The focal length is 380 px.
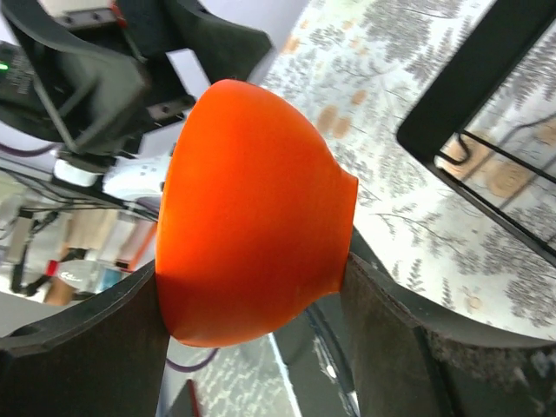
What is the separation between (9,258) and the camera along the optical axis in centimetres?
77.5

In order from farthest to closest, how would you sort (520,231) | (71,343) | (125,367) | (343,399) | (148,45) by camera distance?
(343,399) → (148,45) → (520,231) → (125,367) → (71,343)

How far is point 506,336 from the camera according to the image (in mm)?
66

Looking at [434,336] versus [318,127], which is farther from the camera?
[318,127]

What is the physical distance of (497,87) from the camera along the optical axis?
270 millimetres

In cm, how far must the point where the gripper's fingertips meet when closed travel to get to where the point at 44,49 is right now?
18.8

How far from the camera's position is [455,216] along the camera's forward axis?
0.297 metres

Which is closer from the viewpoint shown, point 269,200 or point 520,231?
point 269,200

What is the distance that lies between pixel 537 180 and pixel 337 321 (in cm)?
20.0

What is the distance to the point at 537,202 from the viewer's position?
0.252 metres

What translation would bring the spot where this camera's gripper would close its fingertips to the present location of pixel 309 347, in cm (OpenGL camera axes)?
(3.9, -11.9, -22.6)

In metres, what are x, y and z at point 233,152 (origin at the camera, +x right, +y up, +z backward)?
(-0.014, 0.017, -0.115)

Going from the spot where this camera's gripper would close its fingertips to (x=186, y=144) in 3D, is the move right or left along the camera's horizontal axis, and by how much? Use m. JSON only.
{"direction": "left", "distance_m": 0.020}

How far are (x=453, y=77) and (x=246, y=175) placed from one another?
0.209 meters

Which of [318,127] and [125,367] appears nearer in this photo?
[125,367]

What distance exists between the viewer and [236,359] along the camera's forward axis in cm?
47.7

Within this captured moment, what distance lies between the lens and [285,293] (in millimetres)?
126

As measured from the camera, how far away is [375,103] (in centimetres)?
41.7

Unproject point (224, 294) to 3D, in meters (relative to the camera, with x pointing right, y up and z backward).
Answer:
(-0.017, -0.027, -0.116)

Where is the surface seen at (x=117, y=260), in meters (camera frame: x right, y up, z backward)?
(-0.390, -0.126, -0.891)

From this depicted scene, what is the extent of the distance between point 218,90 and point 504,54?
224 mm

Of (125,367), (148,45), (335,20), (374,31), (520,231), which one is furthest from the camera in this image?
(335,20)

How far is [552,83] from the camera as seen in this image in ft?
0.884

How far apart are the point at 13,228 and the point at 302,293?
83.4 cm

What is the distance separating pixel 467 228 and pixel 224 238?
23.3cm

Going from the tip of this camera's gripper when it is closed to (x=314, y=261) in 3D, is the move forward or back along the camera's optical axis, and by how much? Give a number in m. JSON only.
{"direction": "back", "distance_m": 0.021}

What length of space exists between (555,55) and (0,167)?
2.683 ft
